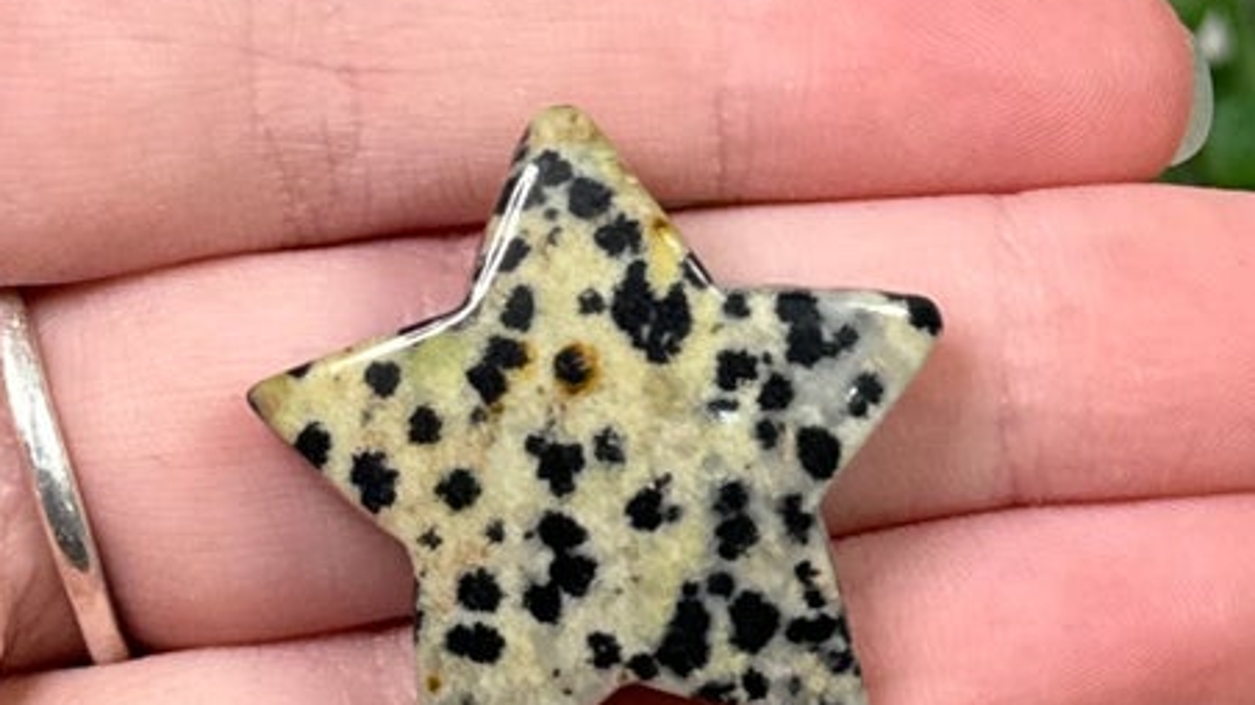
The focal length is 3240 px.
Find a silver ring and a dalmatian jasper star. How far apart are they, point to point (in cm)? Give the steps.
Silver ring: pixel (51, 476), depth ~ 16.9 cm
Dalmatian jasper star: pixel (606, 464), depth ~ 16.4 cm
Gap in the image plane ~ 2.9 cm
Depth gap = 16.9 - 16.4 = 0.5 cm
Distance = sqrt(gap in the image plane**2 + depth gap**2) = sqrt(2.9**2 + 0.5**2) = 2.9 cm
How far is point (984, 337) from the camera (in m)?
0.169
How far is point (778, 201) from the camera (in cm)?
17.3
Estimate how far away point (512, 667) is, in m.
0.163
